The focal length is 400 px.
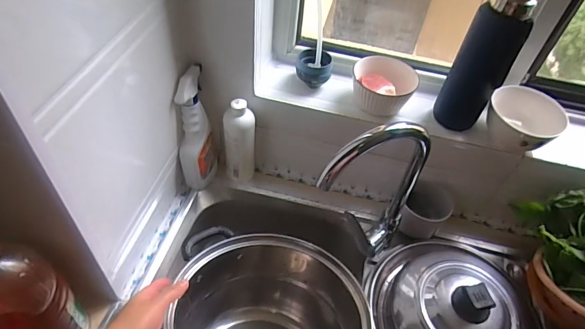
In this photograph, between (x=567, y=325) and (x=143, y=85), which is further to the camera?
(x=143, y=85)

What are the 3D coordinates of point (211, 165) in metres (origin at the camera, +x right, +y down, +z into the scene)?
(-0.173, 0.003, 0.865)

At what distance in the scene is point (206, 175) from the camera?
0.854 meters

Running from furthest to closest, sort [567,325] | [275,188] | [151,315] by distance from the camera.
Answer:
[275,188] > [567,325] > [151,315]

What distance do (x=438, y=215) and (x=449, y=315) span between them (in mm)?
194

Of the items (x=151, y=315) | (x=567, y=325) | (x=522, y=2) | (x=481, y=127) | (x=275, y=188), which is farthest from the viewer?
(x=275, y=188)

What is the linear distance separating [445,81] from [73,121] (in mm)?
673

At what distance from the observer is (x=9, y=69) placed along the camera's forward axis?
0.722m

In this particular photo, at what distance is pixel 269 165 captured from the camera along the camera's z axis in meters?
0.921

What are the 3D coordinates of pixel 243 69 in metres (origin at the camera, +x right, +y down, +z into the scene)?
(-0.090, -0.176, 0.748)

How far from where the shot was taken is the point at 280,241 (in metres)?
0.645

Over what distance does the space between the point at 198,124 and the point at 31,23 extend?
34.6cm

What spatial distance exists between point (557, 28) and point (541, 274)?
1.396 feet

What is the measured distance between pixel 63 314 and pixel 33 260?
10.6 cm

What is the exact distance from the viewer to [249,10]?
2.175 ft

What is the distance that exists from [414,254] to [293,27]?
1.653ft

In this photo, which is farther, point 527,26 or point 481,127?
point 481,127

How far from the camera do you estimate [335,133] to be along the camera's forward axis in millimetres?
879

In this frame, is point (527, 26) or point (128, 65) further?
point (128, 65)

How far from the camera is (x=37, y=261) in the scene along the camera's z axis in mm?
511

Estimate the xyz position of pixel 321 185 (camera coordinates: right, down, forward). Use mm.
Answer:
(41, 30, 574)

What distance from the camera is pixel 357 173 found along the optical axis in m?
0.914

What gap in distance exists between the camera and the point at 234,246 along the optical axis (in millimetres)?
628
